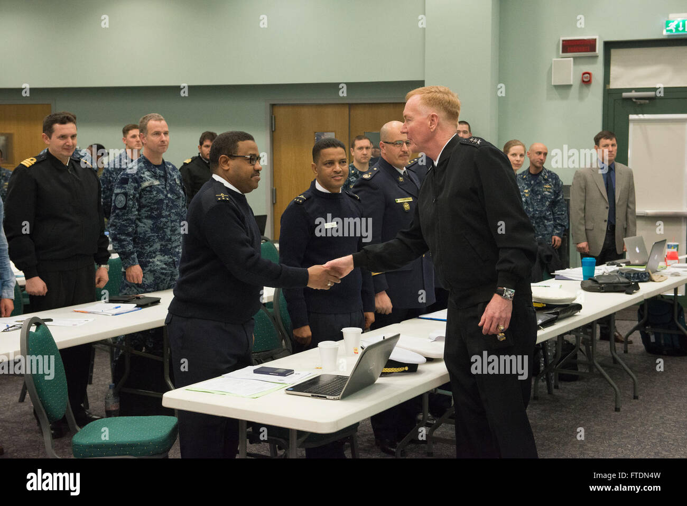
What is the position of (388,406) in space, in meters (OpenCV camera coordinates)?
(0.14, 0.49, 2.23)

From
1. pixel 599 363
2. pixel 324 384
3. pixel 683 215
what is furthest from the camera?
pixel 683 215

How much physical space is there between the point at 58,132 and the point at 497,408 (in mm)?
2844

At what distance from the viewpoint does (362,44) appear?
750 centimetres

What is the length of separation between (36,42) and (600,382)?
7345 mm

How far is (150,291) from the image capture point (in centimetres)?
425

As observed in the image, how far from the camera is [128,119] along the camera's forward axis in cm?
847

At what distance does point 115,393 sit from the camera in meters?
3.97

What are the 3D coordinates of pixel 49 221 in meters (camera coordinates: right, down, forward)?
(-1.64, -0.18, 3.90)

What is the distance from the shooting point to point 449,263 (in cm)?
241

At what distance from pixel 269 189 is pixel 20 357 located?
577 centimetres

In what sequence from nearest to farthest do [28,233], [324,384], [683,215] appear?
[324,384] < [28,233] < [683,215]

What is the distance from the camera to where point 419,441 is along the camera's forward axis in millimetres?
3754

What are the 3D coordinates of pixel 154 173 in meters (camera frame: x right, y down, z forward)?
(-1.12, -0.47, 4.13)

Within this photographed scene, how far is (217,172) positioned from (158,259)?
170 centimetres

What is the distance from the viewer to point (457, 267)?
2.39 meters

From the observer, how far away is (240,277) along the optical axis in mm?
2543

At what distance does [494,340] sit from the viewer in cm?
233

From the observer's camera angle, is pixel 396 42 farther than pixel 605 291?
Yes

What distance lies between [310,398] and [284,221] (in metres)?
1.15

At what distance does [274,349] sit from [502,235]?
1.72 metres

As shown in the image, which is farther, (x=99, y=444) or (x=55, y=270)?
(x=55, y=270)

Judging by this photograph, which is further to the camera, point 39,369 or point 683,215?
point 683,215
